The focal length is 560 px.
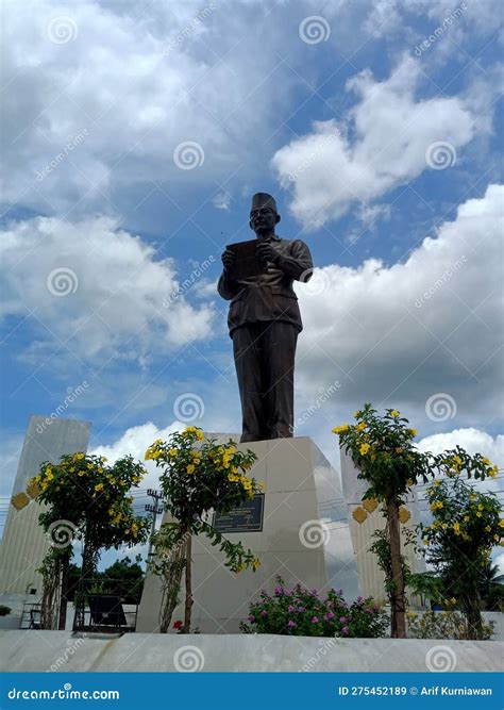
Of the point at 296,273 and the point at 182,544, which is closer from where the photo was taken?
the point at 182,544

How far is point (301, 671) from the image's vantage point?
3.46 metres

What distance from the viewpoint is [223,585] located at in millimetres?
6117

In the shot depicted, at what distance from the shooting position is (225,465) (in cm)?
521

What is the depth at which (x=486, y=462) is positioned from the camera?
590 cm

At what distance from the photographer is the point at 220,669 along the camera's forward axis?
3.57 meters

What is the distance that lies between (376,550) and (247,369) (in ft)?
9.49

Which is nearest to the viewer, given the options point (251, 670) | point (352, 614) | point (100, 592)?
point (251, 670)

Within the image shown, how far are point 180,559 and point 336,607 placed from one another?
148cm

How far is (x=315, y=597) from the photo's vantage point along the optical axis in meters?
5.17

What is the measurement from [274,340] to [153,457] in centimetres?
297

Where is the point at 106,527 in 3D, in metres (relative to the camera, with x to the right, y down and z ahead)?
(-1.66, 1.98, 6.46)

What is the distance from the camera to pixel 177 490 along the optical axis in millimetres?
5262

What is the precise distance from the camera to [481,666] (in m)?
3.64

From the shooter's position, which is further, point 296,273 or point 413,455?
point 296,273

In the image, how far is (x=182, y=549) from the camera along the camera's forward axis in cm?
528

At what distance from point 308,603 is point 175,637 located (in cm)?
159

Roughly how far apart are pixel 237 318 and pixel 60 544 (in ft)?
12.4

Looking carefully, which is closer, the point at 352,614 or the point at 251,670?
the point at 251,670

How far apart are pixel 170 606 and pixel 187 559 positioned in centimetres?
42

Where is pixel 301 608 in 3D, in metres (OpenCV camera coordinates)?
(0.43, 2.19, 4.88)

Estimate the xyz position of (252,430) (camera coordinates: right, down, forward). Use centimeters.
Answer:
(1, 102, 760)

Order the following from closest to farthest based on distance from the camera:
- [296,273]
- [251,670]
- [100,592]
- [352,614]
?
[251,670] → [352,614] → [100,592] → [296,273]
